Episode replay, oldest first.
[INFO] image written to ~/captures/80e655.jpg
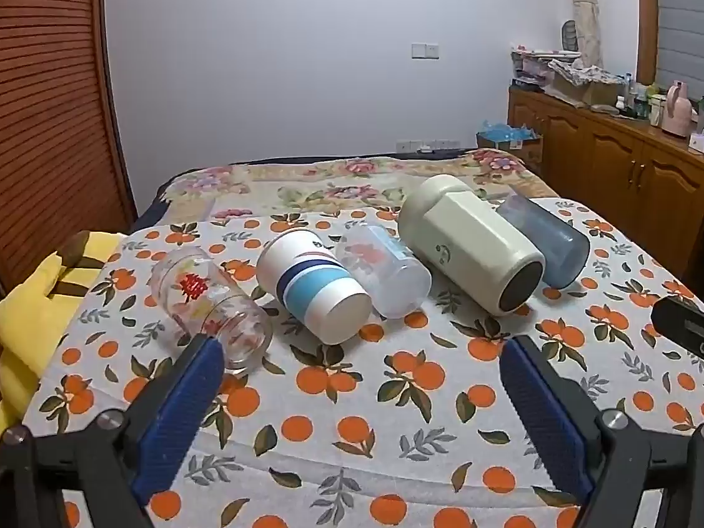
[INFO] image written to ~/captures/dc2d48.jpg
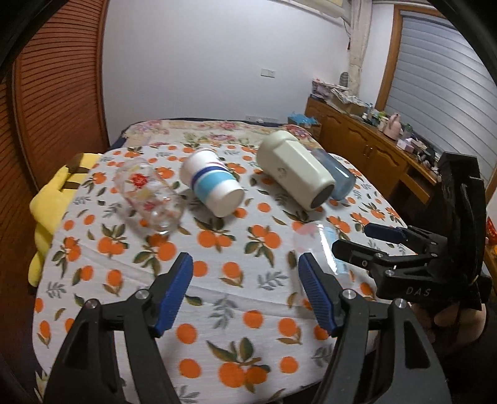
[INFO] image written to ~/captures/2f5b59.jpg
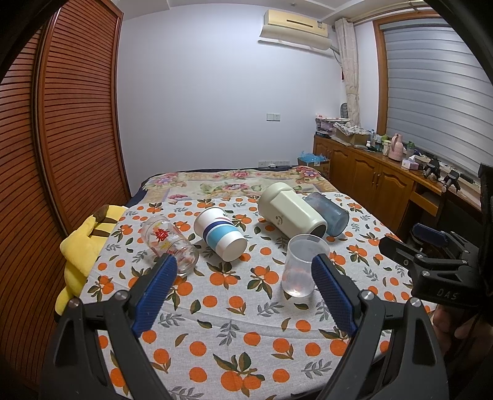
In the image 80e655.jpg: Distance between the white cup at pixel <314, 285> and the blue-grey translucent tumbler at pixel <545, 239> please 0.227 metres or so.
